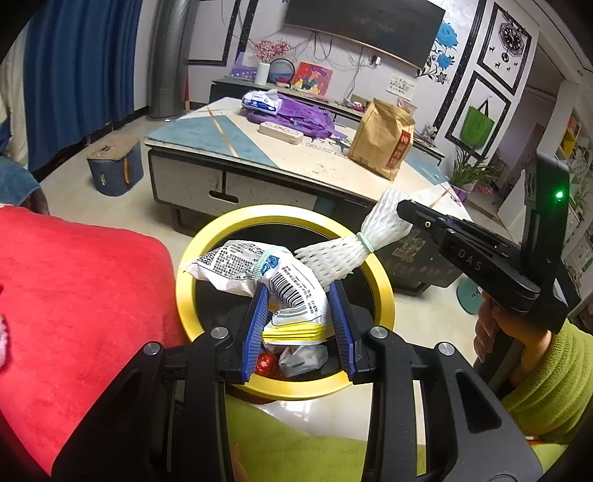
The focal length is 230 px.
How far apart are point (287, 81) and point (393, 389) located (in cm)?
209.4

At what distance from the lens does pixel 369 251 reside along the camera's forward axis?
0.214m

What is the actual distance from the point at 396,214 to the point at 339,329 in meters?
0.157

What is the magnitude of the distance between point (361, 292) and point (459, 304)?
3.551 feet

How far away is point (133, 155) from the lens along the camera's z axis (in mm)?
927

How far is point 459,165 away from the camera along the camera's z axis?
1678mm

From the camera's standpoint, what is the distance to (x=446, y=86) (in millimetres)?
1381

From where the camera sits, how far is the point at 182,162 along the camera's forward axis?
0.635 meters

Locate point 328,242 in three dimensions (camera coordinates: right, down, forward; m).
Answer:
(0.033, 0.006, 0.227)

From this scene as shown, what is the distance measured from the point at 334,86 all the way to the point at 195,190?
1640 millimetres

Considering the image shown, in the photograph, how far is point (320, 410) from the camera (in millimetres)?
512

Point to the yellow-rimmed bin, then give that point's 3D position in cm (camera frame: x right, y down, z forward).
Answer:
(382, 281), at (12.0, 6.4, 29.8)

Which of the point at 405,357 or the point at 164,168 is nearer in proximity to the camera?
the point at 405,357

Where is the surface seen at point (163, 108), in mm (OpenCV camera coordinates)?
(-1259, -1216, 1646)

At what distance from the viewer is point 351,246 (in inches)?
8.43

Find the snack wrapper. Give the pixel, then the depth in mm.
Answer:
(259, 270), 125 mm

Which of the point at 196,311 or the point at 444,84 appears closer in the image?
the point at 196,311

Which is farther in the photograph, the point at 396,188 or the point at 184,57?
the point at 184,57

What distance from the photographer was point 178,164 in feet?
2.108
